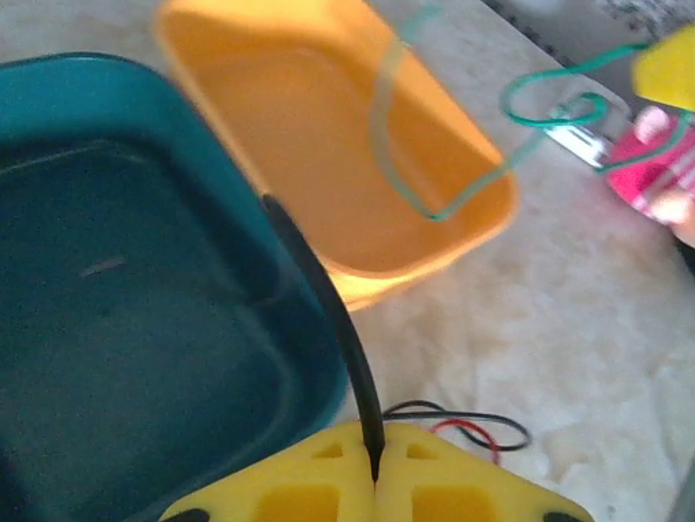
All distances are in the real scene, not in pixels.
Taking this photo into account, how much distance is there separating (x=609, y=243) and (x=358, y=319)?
234 mm

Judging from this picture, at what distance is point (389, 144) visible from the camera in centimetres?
41.5

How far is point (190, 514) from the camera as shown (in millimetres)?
64

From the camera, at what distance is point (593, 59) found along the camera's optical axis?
59.8 cm

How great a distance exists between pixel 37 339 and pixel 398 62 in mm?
293

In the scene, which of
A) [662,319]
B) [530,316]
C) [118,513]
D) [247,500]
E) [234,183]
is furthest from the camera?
[662,319]

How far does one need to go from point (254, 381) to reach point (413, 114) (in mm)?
225

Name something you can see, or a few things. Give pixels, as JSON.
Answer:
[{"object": "black cable", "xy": [333, 302]}]

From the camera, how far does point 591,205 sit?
0.448m

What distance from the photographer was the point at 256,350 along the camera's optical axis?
30.1cm

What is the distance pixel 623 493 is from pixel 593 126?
31.0 cm

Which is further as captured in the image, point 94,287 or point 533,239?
point 533,239

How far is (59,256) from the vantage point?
0.300m

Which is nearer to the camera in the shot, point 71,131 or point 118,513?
point 118,513

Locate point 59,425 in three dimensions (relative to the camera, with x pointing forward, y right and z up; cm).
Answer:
(25.7, -13.5, -7.7)

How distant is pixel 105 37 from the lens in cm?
39.8

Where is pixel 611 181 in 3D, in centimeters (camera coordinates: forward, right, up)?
(45.1, 22.7, 6.9)

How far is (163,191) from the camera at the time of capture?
0.338 meters
